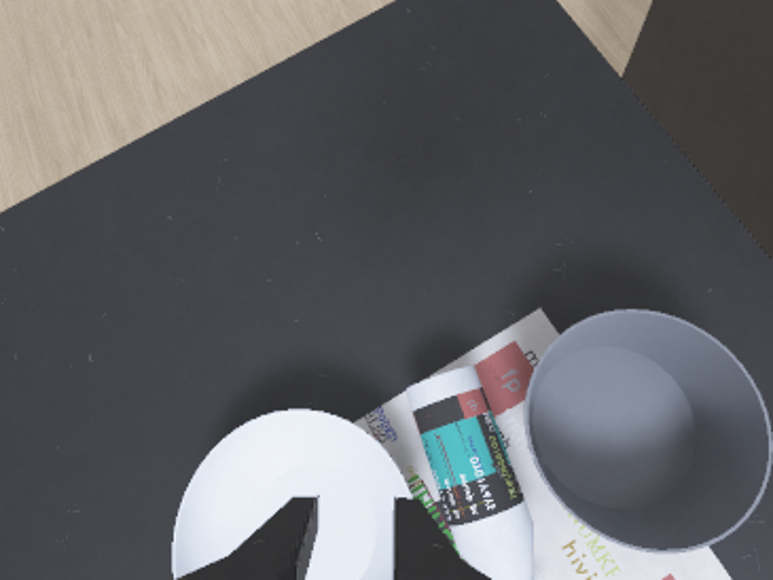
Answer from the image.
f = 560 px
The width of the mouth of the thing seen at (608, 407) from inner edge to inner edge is 0.123 meters.
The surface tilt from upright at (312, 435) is 48 degrees.
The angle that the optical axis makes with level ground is 74 degrees.
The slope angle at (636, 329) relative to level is 84 degrees.
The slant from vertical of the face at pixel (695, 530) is 4 degrees.
